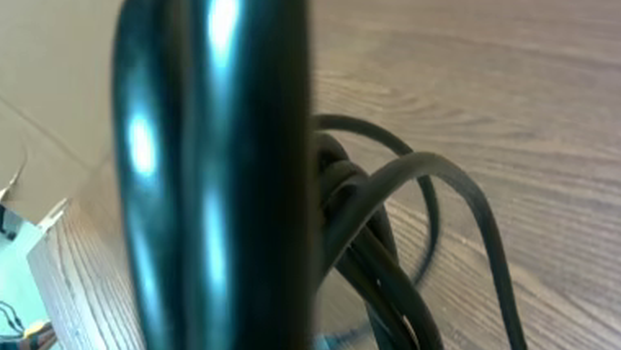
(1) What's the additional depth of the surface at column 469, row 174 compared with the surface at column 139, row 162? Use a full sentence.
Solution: The offset in depth of the surface at column 469, row 174 relative to the surface at column 139, row 162 is 49.0 cm.
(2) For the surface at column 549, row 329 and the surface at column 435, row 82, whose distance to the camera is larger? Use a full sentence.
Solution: As for the surface at column 549, row 329 and the surface at column 435, row 82, the farther away is the surface at column 435, row 82.
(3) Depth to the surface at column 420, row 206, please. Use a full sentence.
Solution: The z-distance from the camera to the surface at column 420, row 206 is 55.1 cm.
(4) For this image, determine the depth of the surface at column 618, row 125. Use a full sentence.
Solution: Along the camera's viewing axis, the surface at column 618, row 125 is 50.3 cm out.
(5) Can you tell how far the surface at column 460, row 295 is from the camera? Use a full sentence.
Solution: The z-distance from the camera to the surface at column 460, row 295 is 47.8 cm.
